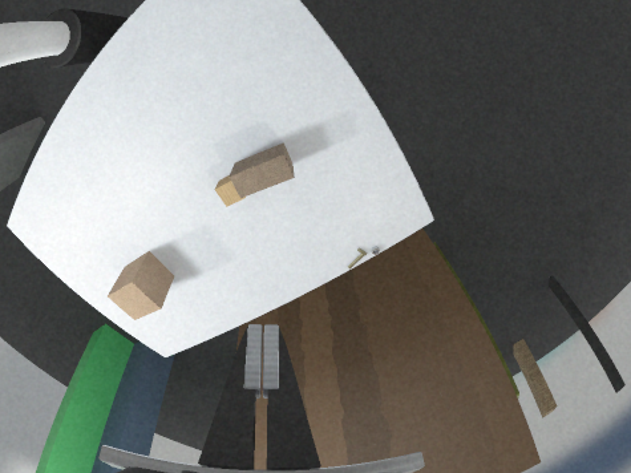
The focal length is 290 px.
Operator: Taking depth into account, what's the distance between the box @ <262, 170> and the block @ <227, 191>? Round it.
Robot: around 7 centimetres
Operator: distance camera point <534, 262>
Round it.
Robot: around 181 centimetres
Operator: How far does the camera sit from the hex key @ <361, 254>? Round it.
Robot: around 49 centimetres
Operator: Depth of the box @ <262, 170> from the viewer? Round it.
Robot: around 34 centimetres
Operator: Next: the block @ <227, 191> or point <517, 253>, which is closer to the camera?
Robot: the block @ <227, 191>
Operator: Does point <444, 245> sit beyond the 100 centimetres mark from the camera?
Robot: yes
